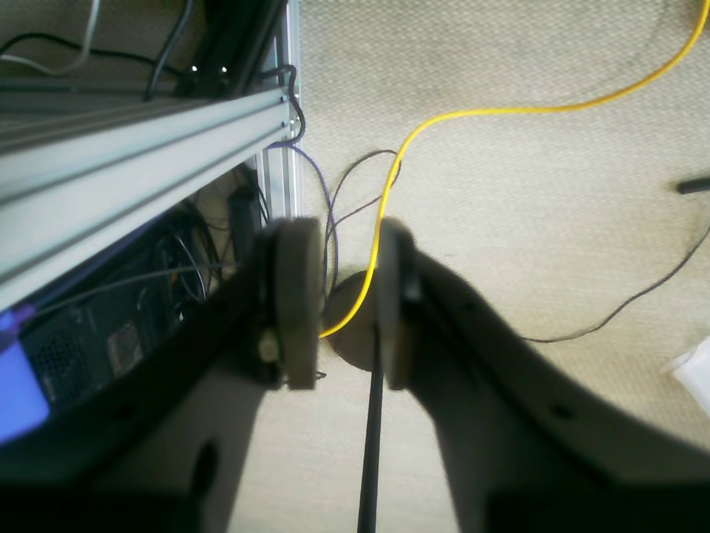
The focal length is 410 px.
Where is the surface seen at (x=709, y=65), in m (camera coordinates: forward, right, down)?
(0.546, 0.475, -0.269)

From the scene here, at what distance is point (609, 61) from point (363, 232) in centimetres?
44.0

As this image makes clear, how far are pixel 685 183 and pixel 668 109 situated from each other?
12.3 centimetres

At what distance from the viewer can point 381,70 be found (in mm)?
604

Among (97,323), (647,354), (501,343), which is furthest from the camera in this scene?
(647,354)

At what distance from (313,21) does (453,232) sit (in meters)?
0.399

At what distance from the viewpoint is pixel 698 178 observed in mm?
619

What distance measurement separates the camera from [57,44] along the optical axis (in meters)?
0.673

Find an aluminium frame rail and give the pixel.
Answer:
[57,170]

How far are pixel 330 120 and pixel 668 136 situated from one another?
49.9cm

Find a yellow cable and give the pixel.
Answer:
(538, 110)

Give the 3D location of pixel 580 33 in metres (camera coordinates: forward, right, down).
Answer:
(0.547, 0.303, -0.312)

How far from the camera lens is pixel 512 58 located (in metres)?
0.573

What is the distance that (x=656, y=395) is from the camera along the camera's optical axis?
828 mm

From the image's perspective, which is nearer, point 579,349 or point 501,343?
point 501,343

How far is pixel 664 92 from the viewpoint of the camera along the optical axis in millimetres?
568

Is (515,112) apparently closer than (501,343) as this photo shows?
No

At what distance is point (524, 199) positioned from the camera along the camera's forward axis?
67.0cm

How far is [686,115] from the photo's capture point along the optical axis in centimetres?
57.8
